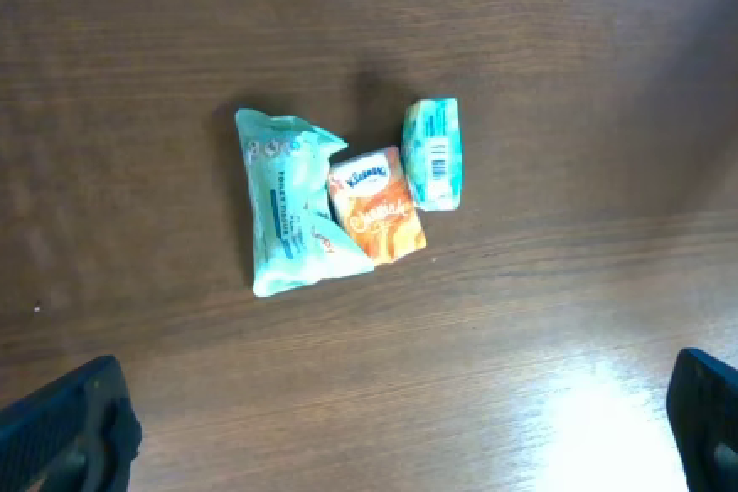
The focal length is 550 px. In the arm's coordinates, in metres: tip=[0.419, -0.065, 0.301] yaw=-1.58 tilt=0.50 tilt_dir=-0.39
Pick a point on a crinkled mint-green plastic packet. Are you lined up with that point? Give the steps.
Crinkled mint-green plastic packet: at (309, 253)
Where the gripper would land: (319, 243)
Offset right in the image ≈ -0.006 m
Offset up in the image ≈ -0.006 m
Image right, in the arm's axes = (cos(yaw), sin(yaw)) = (cos(-1.58), sin(-1.58)) = (-0.009, -1.000)
Image up, in the arm's axes = (-sin(yaw), cos(yaw)) = (1.000, -0.009)
Move = offset right × image right + offset up × image up = -0.006 × (-0.009, -1.000) + (-0.006) × (1.000, -0.009) = (-0.006, 0.006) m
Goal = tip + move = (0.419, -0.065) + (-0.006, 0.006) = (0.413, -0.059) m
Distance to move = √((-0.006)² + 0.006²) = 0.008 m
Lined up (within 0.02 m)? 0.008 < 0.02, so yes
